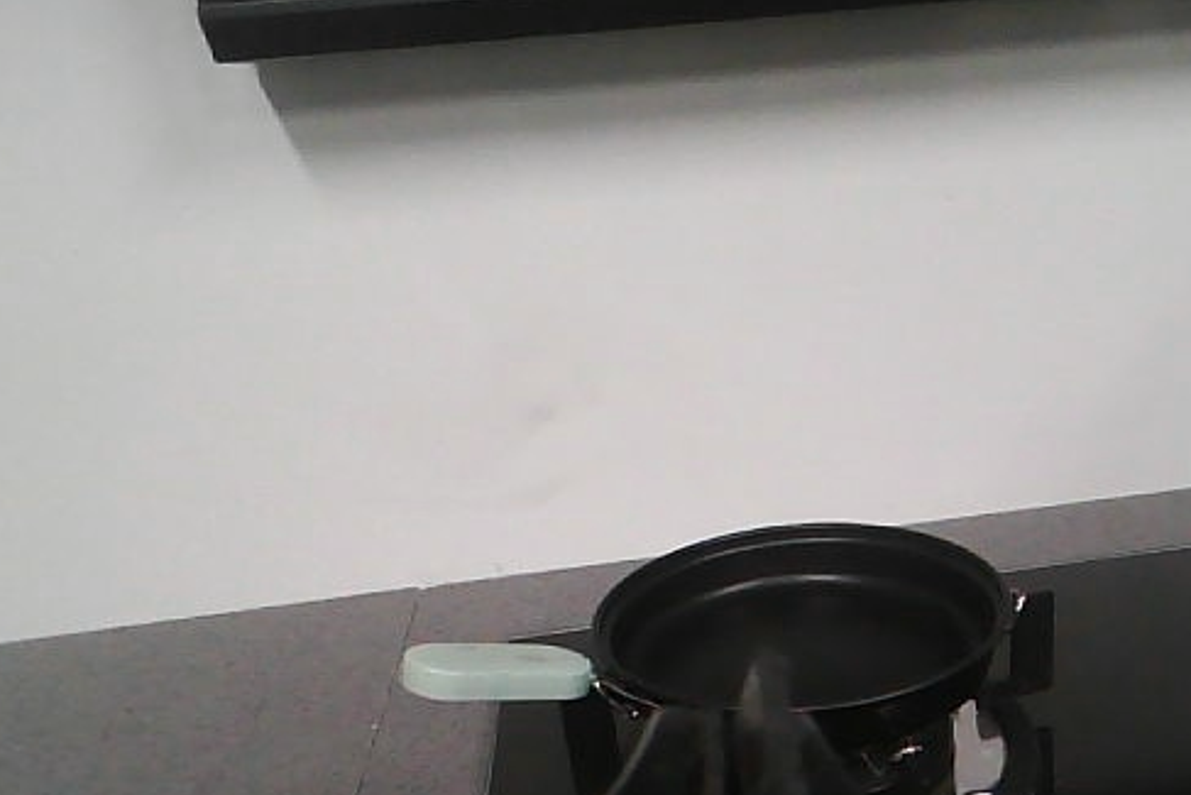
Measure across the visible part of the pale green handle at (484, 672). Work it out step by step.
Actual size ≈ 6.3 cm
Edges: (399, 672), (590, 672)
Size in the image = 590 − 399 = 191 px
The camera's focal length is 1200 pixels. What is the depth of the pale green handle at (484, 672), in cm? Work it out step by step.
Distance from the camera = focal length × actual size ÷ size in the image = 1200 × 6.3 ÷ 191 = 39.6 cm
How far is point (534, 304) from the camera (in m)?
0.703
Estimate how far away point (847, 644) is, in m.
0.518
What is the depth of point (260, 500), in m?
0.729
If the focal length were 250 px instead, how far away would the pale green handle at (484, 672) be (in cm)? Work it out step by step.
Distance from the camera = focal length × actual size ÷ size in the image = 250 × 6.3 ÷ 191 = 8.2 cm
